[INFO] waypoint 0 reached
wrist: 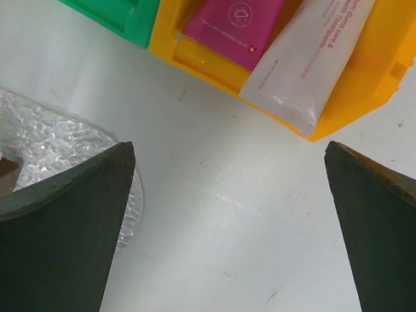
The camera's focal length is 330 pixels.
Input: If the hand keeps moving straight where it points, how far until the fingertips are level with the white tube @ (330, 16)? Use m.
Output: approx. 0.074 m
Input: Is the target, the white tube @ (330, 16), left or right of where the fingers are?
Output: right
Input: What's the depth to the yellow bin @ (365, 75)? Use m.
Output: approx. 0.174 m
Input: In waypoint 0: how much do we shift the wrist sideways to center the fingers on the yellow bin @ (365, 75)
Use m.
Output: right by 0.071 m
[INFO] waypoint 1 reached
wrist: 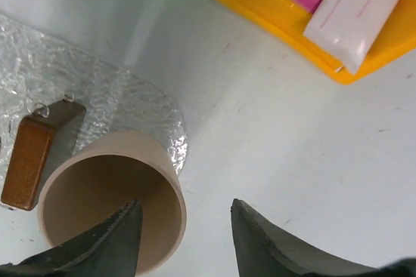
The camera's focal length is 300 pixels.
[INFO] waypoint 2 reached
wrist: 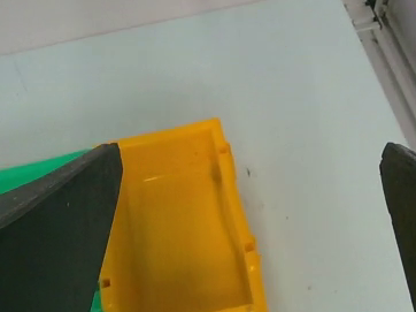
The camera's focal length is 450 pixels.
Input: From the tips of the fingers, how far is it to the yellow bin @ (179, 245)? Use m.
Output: approx. 0.318 m
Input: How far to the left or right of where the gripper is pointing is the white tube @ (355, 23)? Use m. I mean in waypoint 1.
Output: right by 0.106 m
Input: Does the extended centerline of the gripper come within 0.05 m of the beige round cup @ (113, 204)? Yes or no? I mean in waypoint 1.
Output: no
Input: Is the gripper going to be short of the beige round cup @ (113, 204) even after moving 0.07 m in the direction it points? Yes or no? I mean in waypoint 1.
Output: no
